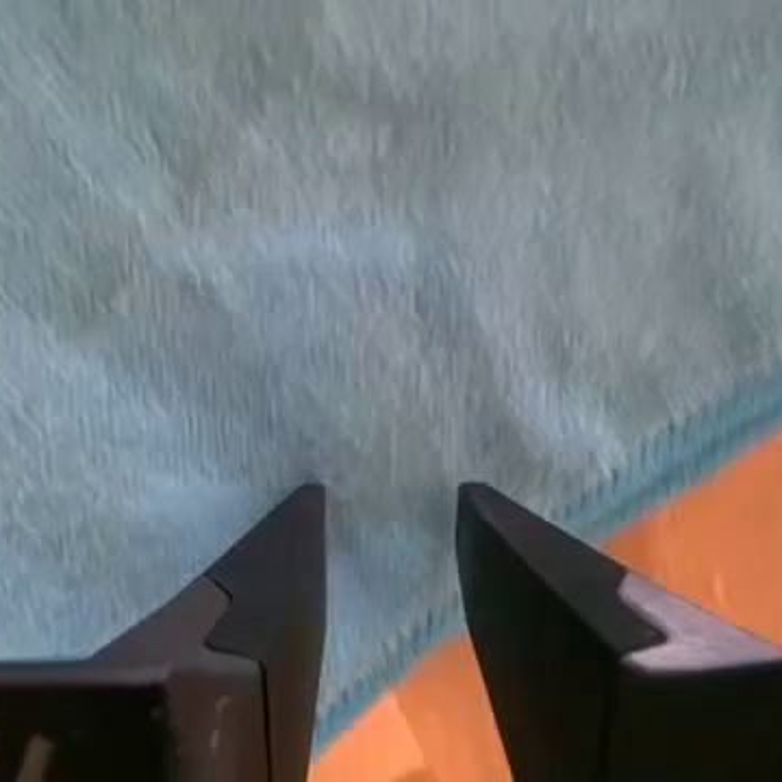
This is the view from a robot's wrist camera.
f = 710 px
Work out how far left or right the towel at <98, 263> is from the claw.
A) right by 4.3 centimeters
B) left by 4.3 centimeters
B

